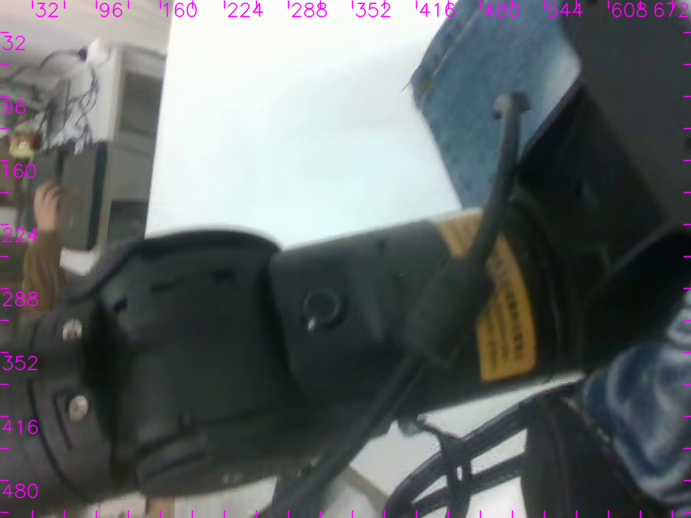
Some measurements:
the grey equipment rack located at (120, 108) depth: 1.8 metres
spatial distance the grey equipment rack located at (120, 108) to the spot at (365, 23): 1.4 metres
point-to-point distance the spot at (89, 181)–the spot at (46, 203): 0.5 metres
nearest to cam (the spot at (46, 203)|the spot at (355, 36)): The spot at (355, 36)
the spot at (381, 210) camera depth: 0.5 metres
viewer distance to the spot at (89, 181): 1.8 metres
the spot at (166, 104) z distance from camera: 0.9 metres
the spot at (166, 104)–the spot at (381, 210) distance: 0.5 metres
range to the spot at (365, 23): 0.5 metres
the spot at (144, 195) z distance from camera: 1.8 metres
